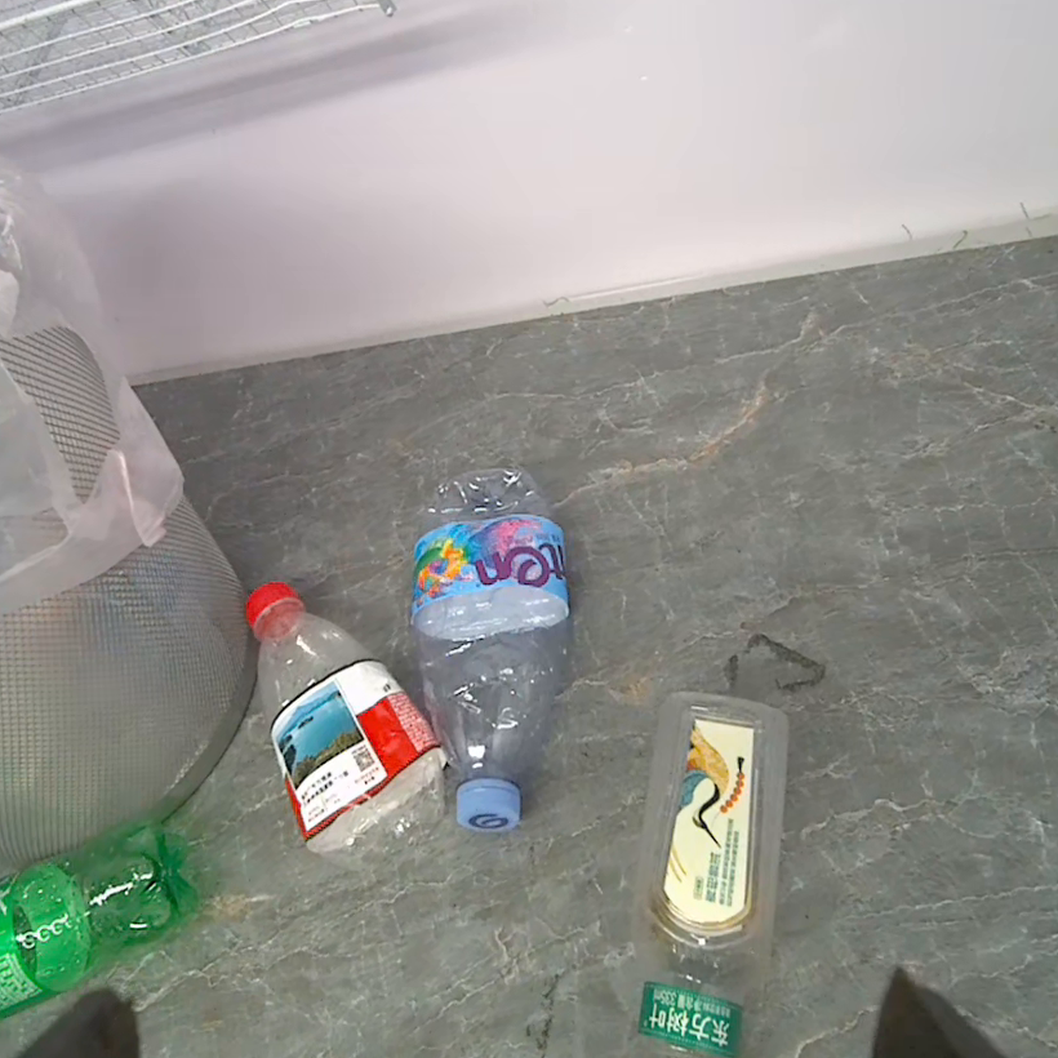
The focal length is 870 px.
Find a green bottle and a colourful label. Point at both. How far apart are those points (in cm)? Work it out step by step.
Green bottle: at (40, 929), depth ≈ 41.8 cm
Colourful label: at (693, 1019), depth ≈ 34.1 cm
Offset in the image plane ≈ 29.7 cm
Depth offset = 41.8 − 34.1 = 7.7 cm
Total distance = √(offset in the image plane² + depth offset²) = √(29.7² + 7.7²) = 30.7 cm
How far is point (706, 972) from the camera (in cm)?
38.4
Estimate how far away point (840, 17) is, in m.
0.515
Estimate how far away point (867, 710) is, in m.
0.435
